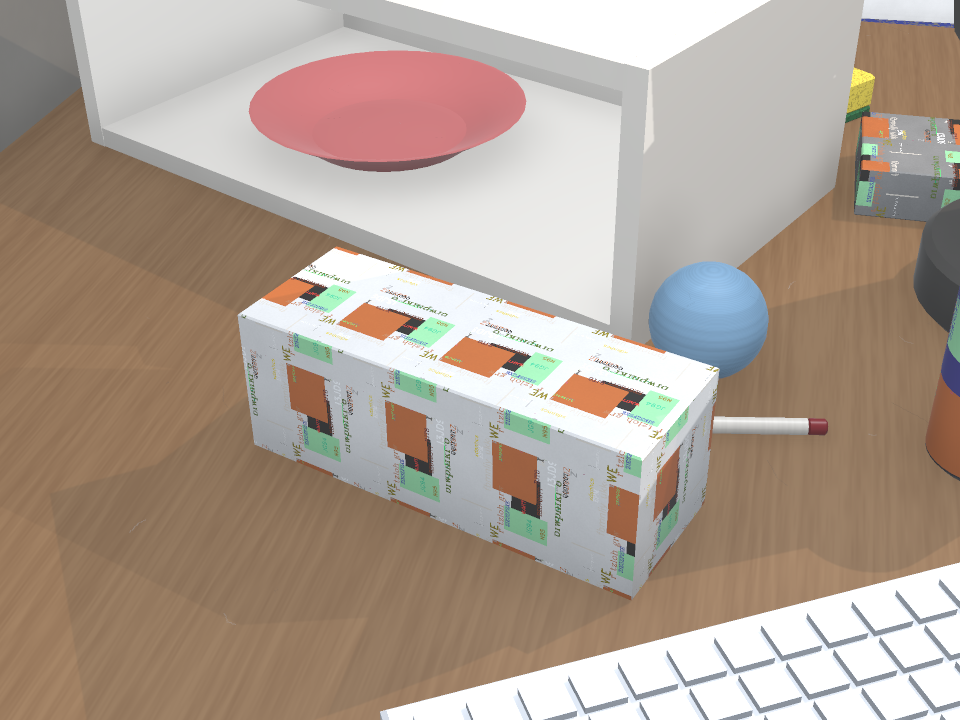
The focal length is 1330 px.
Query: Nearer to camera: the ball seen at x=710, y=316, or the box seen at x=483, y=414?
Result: the box
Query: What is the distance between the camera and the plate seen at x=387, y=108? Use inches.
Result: about 34.7 inches
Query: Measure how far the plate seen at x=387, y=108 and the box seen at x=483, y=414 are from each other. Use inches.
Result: about 16.3 inches
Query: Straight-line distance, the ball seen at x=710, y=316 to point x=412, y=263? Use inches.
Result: about 7.6 inches
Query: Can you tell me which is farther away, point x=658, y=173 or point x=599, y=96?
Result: point x=599, y=96
